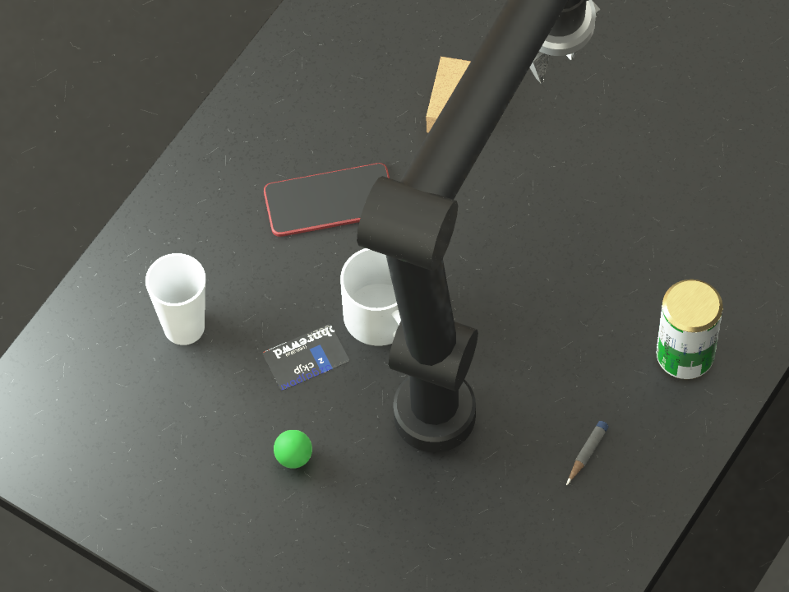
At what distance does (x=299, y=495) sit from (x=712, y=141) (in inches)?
26.05

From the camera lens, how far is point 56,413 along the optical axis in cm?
320.6

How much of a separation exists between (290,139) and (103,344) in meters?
0.343

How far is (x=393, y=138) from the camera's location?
3371mm

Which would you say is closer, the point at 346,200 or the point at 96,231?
the point at 346,200

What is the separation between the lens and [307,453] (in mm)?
3142

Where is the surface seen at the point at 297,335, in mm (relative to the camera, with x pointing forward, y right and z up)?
(3247, -110, -46)

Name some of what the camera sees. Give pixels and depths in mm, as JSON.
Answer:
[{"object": "mug", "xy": [369, 298], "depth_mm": 3263}, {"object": "can", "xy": [689, 329], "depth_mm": 3104}]

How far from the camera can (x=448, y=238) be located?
8.920 feet

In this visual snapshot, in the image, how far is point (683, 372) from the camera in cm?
319.0

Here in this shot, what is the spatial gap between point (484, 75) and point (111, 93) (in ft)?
5.607

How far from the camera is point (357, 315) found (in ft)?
10.457

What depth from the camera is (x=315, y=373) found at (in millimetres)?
3222

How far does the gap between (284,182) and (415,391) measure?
0.367 metres

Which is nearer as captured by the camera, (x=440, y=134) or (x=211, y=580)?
(x=440, y=134)

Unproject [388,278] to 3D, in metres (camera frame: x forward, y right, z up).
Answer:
(3.258, -0.007, 0.020)

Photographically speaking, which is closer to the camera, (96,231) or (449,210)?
(449,210)

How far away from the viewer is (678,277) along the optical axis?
3.272 metres
